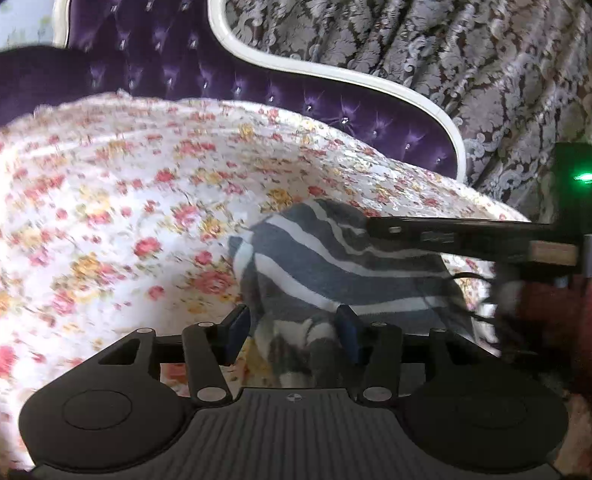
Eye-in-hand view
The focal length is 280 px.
Question: How much distance separates the camera from the small garment @ (334, 267)? Round it. Say it as you would aloud.
Answer: twenty centimetres

Question: Tell me how far into the scene the grey damask curtain @ (485, 90) sits, measured from the camera. Round it. Say it as you would aloud.
Answer: fifty-seven centimetres

Question: If you measured straight from the grey damask curtain @ (485, 90) to the small garment @ (334, 267) with a ruler, what would you get? Round it. Say it as you would aloud.
Answer: seventy-seven centimetres

Question: Depth reading at point (264, 259)? Round it. Say it as you would aloud.
Answer: twenty centimetres

Question: Next, the distance between point (353, 284) and point (482, 51). Round it. Say it as you would aloud.
Answer: eighty-five centimetres

